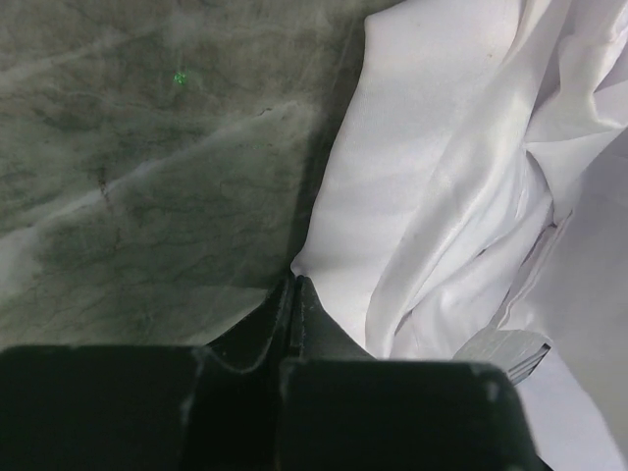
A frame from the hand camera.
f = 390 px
sideways move to the white cloth located at column 449, row 167: Right: 6 cm
remaining TCP advance to the white cloth located at column 449, row 167: 4 cm
